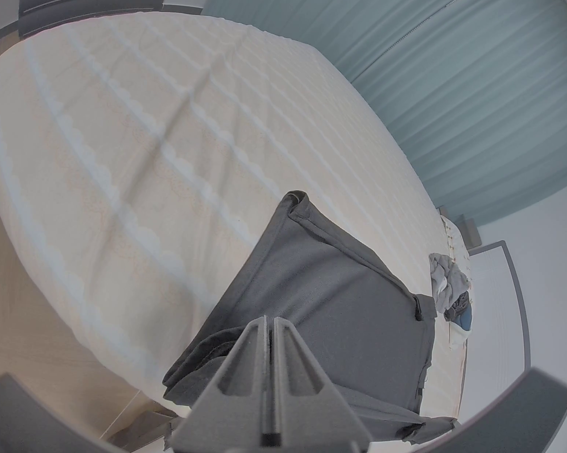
Along the viewing direction, how far away is the spot at column 131, row 200 in cm?
Roughly 13.6 cm.

Give me the depth of the spot at column 130, row 336. [cm]
The depth is 10.5 cm.

Need to know the nearer one: the spot at column 394, row 354 or the spot at column 211, row 208.
The spot at column 211, row 208 is the nearer one.

I need to know: is the spot at column 367, row 177 nearer the camera than the spot at column 171, row 83 is? Reply YES or NO.
NO.

Looking at this photo, what's the depth of the spot at column 340, row 335 in cm?
23.1 cm.

If you stretched a string from the spot at column 171, row 83 straight to the spot at column 340, row 335, how long would it be in cm?
Approximately 41.7 cm.

Estimate the real-world distance between the spot at column 131, row 200 and the spot at column 367, row 177. [cm]
Estimated: 49.7 cm.

